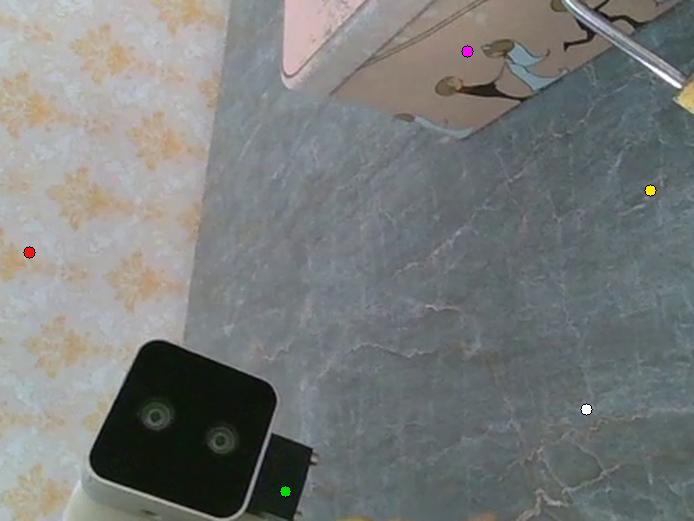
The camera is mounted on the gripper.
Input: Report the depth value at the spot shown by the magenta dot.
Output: I'd estimate 23.8 cm.
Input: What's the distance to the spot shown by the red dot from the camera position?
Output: About 62.6 cm from the camera.
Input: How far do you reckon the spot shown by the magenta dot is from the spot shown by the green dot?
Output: I get 16.1 cm.
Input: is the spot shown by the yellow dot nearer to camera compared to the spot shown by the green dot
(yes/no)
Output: No.
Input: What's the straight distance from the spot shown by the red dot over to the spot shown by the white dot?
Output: Close to 55.5 cm.
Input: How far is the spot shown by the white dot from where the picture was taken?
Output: About 21.7 cm.
